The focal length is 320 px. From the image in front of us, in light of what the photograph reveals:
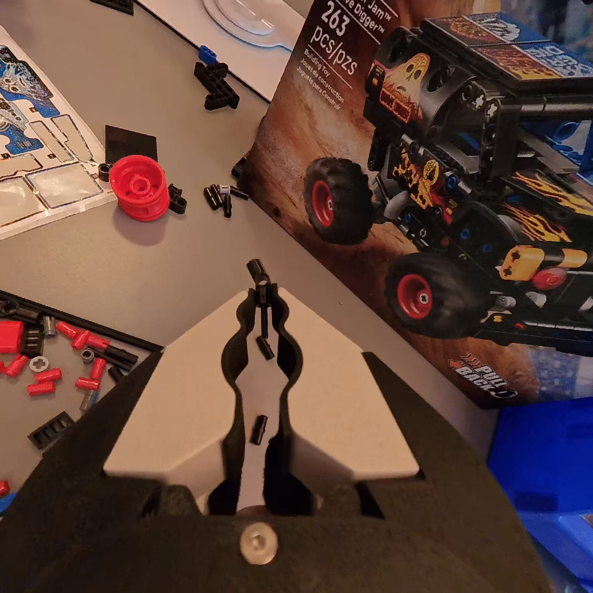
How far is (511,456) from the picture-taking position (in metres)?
0.23

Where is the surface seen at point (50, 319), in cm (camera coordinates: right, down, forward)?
(-12.0, 1.1, 14.3)

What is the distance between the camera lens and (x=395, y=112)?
0.17 metres

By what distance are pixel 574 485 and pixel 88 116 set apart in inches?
14.39

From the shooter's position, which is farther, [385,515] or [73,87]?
[73,87]

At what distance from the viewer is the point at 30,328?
140 millimetres

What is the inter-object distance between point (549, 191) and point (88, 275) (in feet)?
0.74

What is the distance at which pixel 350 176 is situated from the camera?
19.7cm

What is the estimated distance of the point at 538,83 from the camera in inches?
5.48

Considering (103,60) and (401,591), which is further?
(103,60)

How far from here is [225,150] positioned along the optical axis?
10.01 inches

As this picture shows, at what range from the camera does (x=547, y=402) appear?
0.778 feet

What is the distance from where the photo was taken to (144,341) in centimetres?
16.0

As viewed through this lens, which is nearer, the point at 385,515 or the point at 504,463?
the point at 385,515

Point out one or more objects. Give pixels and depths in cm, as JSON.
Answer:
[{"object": "black pin", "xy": [260, 276], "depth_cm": 14.3}]

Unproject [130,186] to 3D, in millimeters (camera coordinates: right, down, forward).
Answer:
(-98, -64, 183)

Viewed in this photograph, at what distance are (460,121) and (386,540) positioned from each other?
0.548 ft
